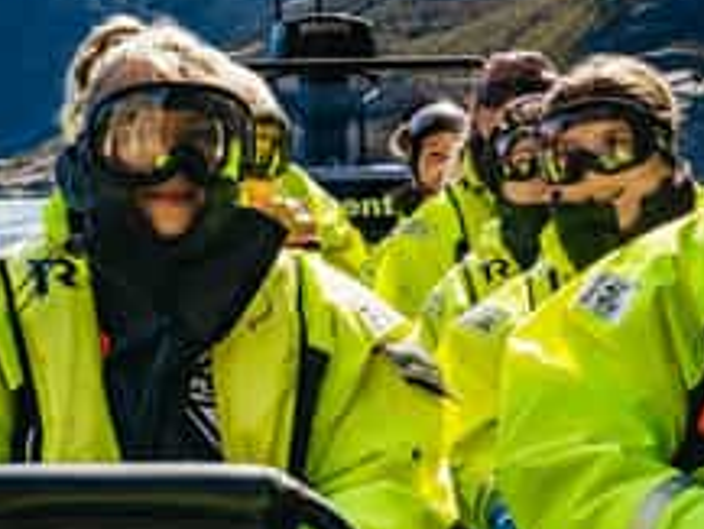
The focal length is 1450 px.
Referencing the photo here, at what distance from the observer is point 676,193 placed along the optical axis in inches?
168

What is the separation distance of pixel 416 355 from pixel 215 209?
1.68 ft

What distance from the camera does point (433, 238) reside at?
7141 millimetres

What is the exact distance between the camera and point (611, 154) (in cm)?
421

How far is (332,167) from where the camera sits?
1433 cm

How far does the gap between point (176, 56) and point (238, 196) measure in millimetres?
281

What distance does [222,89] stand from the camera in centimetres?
262

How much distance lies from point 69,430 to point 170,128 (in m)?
0.58

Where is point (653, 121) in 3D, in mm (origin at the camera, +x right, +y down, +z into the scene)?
(841, -399, 4181)

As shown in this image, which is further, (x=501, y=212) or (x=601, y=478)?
(x=501, y=212)

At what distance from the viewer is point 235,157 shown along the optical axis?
105 inches

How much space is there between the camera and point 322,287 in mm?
2837

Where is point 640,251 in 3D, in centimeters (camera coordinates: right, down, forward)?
(51, -2, 264)

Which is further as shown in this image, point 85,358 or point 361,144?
point 361,144

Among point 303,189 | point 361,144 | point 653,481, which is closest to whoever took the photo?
point 653,481

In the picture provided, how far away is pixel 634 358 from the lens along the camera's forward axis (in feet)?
8.17

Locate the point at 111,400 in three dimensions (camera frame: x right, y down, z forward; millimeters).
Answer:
(-449, 254, 2669)

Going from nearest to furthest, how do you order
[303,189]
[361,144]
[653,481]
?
[653,481] < [303,189] < [361,144]

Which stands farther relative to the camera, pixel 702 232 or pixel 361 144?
pixel 361 144

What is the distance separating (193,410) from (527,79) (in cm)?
398

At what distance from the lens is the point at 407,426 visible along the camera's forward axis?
2764 mm

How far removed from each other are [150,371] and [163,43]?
0.63 m

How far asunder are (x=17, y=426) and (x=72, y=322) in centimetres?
22
